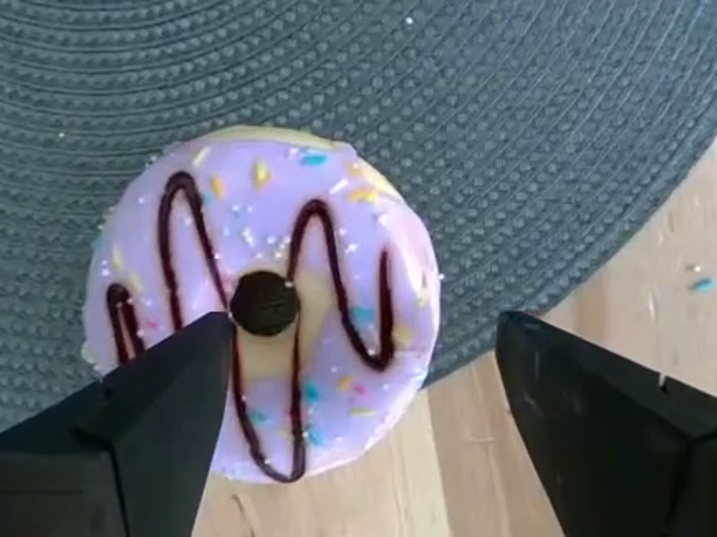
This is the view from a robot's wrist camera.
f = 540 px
Check whether the end effector's approach axis comes within 0.048 meters of the lilac donut at x=264, y=300. Reply YES or NO.
Answer:
YES
